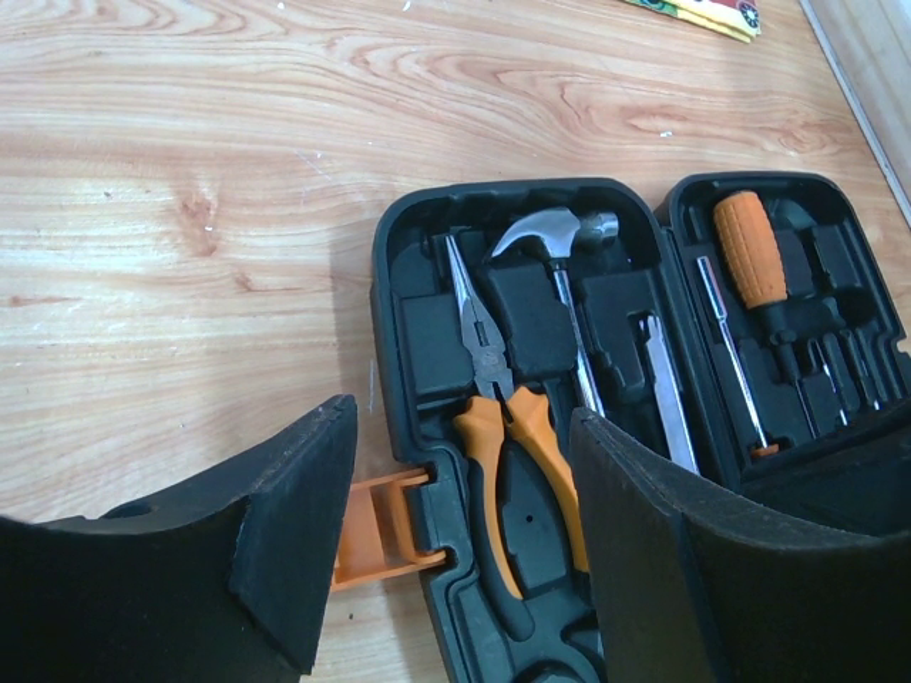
- Would a person facing the camera see the orange-handled pliers at 523,409 to the left of the orange latch at 377,551?
= yes
- Which way, right or left, should the view swing so the shot moves off the orange latch at 377,551 and onto the orange-handled pliers at 523,409?
= right
